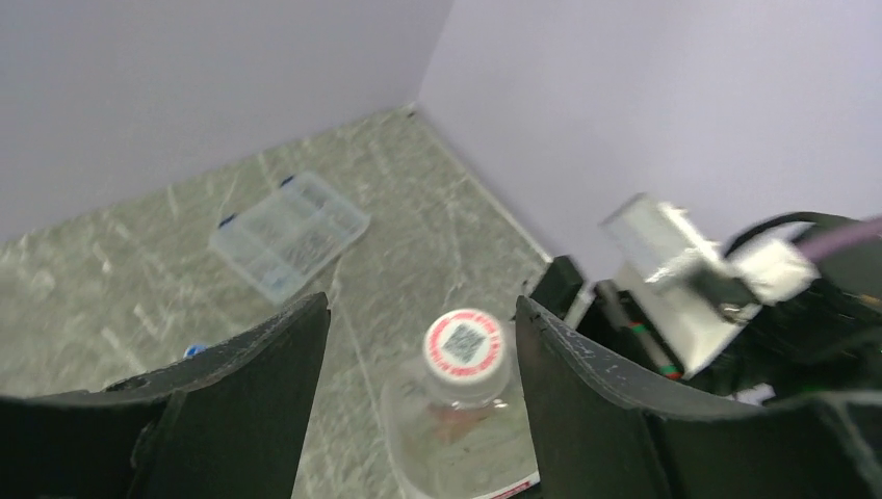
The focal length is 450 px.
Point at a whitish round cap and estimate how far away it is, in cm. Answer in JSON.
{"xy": [464, 343], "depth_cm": 15.2}
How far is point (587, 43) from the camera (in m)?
0.694
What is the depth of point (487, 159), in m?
0.928
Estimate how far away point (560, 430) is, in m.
0.095
